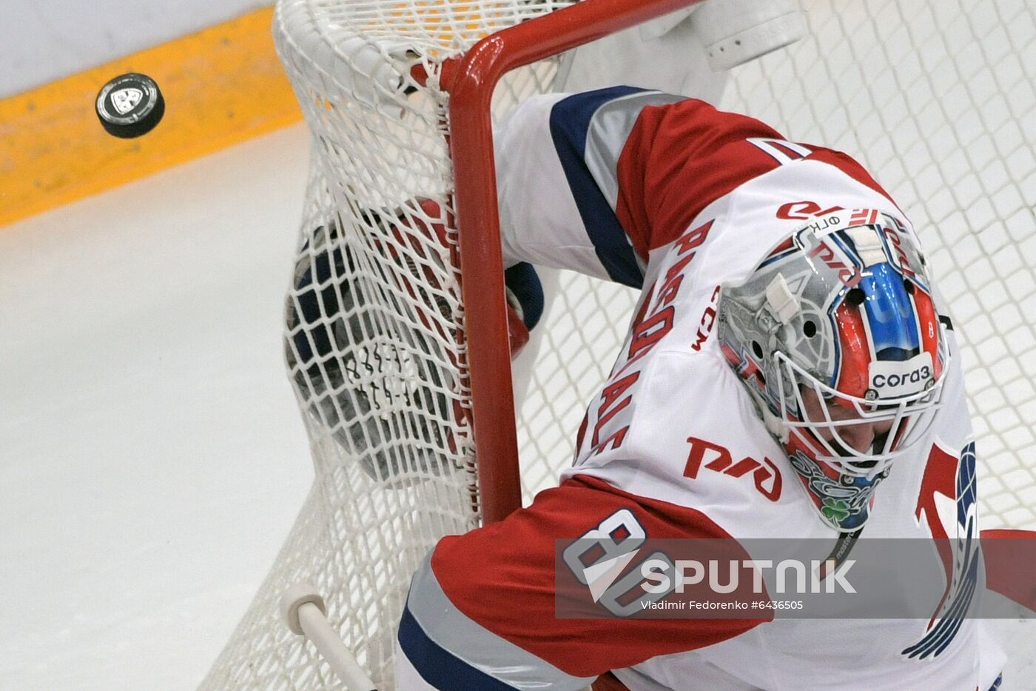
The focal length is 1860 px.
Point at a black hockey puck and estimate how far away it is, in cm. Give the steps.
Pixel: (129, 105)
Opposite edges: (98, 118), (160, 91)
Apparent size = √((160 - 98)² + (118 - 91)²) = 68 px
Actual size ≈ 7.5 cm
Depth = focal length × actual size / apparent size = 1860 × 7.5 / 68 = 205.1 cm
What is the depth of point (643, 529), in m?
1.144
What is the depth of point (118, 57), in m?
2.477
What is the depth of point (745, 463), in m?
1.176
